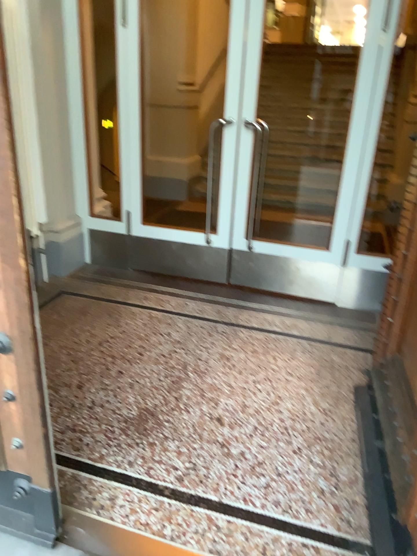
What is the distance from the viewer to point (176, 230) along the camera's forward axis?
11.9ft

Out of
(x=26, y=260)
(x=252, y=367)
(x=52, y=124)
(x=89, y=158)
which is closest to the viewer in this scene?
(x=26, y=260)

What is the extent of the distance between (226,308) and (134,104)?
5.34 ft

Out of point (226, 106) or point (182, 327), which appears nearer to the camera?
point (182, 327)

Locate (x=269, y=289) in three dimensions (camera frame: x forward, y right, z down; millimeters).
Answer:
(3590, 480, 132)

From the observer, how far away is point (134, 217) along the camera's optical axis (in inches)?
146

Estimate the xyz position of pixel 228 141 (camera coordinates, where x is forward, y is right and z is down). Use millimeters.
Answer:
(3279, 145, -930)

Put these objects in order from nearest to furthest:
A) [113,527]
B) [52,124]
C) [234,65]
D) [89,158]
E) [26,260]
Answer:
[26,260] < [113,527] < [234,65] < [52,124] < [89,158]

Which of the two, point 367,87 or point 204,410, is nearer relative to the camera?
point 204,410

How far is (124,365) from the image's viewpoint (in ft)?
8.59

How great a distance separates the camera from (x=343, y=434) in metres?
2.16

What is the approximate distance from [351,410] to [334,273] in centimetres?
129

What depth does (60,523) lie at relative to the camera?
5.43 feet

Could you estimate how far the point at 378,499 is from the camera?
1727mm

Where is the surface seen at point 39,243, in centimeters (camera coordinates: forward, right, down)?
(347, -127, -22)

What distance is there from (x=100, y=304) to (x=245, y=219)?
124 centimetres

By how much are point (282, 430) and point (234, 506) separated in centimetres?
49

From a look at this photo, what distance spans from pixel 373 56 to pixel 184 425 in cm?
242

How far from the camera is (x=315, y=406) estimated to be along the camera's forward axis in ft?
7.69

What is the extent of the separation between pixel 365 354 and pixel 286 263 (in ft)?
3.07

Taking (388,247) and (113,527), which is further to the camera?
(388,247)

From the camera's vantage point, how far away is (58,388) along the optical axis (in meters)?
2.39

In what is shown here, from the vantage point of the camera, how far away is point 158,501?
1.78 m
